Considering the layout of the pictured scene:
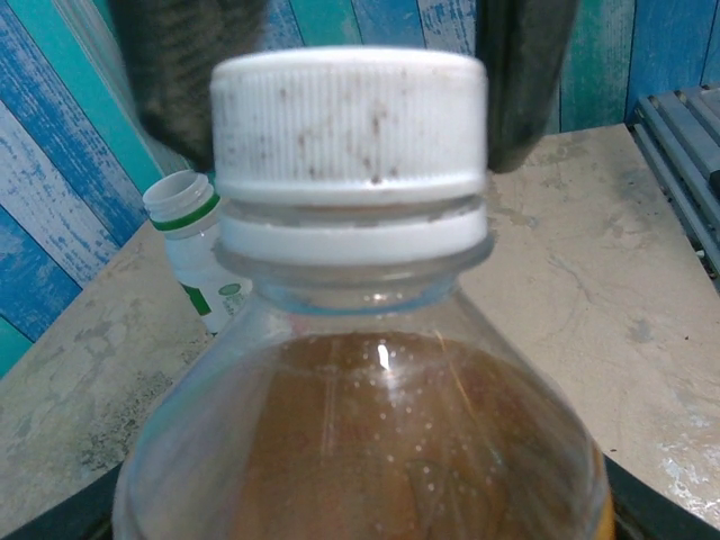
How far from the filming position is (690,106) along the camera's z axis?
0.522 meters

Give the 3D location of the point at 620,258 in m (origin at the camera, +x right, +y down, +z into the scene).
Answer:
(0.222, -0.011, 0.374)

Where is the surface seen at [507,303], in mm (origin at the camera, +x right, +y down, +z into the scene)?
(124, 28, 373)

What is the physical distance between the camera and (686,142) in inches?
18.59

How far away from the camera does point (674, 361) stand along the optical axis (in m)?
0.293

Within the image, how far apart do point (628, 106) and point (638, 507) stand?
26.02 inches

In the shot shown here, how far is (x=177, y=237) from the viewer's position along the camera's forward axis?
0.777 ft

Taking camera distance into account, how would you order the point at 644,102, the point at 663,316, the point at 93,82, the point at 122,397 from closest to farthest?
the point at 663,316
the point at 122,397
the point at 644,102
the point at 93,82

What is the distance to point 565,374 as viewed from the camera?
0.309 m

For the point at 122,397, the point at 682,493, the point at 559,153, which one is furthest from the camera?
the point at 559,153

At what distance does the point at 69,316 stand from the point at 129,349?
0.155 metres

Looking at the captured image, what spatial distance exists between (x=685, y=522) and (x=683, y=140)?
556 mm

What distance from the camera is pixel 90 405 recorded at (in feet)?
1.382

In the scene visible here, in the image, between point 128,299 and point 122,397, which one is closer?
point 122,397

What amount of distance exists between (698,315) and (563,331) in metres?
0.092

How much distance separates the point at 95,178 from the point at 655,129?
2.498 feet

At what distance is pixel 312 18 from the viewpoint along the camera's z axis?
0.583 m

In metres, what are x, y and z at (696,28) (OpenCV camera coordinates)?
(0.392, -0.283, 0.509)

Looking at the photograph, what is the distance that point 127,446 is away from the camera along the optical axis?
1.216 ft

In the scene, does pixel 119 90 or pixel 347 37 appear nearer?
pixel 347 37

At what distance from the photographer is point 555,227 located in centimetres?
42.6

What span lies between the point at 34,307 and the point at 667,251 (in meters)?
0.705

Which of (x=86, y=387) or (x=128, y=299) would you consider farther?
(x=128, y=299)
